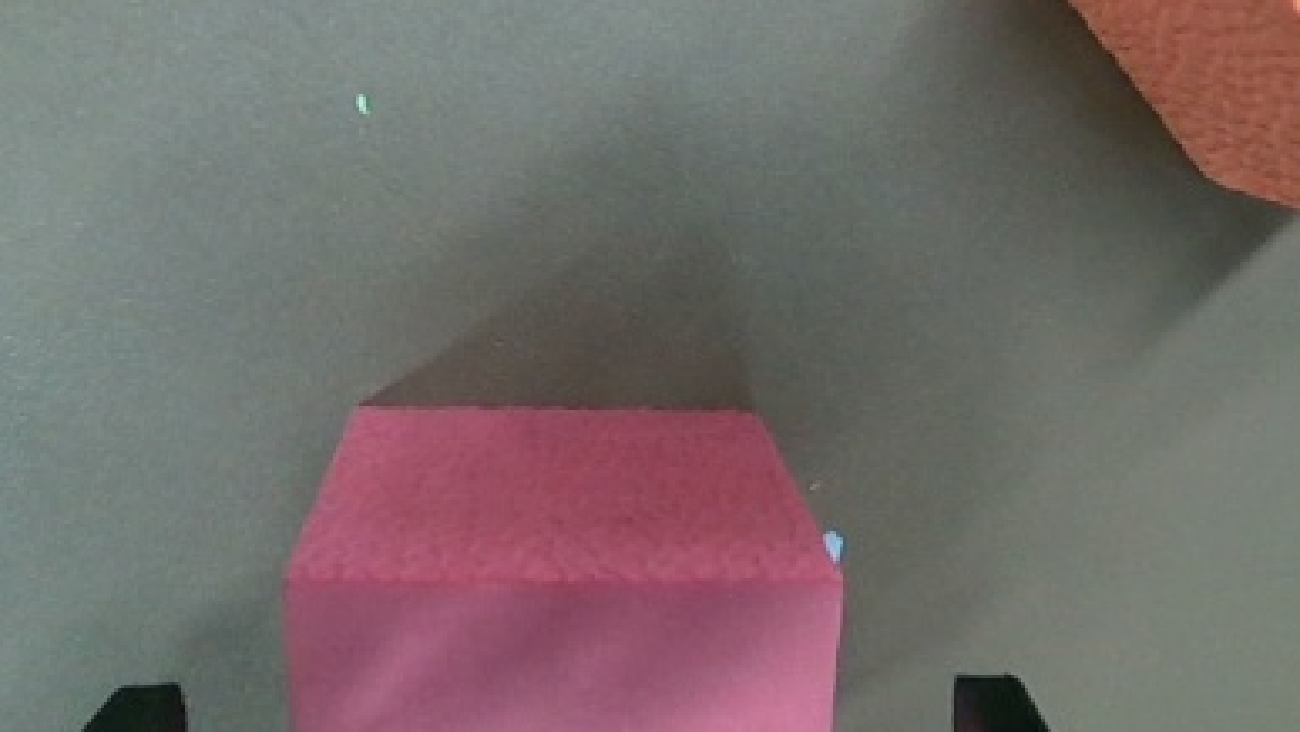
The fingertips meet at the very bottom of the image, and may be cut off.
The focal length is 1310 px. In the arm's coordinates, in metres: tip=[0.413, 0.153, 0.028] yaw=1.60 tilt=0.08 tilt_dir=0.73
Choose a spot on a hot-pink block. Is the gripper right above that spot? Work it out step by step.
Hot-pink block: at (562, 619)
Where the gripper would land: (570, 703)
Error right in the picture ≈ 0.000 m
Error up in the picture ≈ 0.025 m
Picture right, in the arm's axes = (cos(yaw), sin(yaw)) = (cos(1.60), sin(1.60)) = (-0.029, 1.000)
Picture up, in the arm's axes = (-sin(yaw), cos(yaw)) = (-1.000, -0.029)
Move = error right · picture right + error up · picture up = 0.000 · (-0.029, 1.000) + 0.025 · (-1.000, -0.029) = (-0.025, -0.001) m
New position = tip + move = (0.413, 0.153) + (-0.025, -0.001) = (0.388, 0.152) m
Length of the move = √((-0.025)² + (-0.001)²) = 0.025 m
Lined up (within 0.02 m)? 0.025 ≥ 0.02, so no
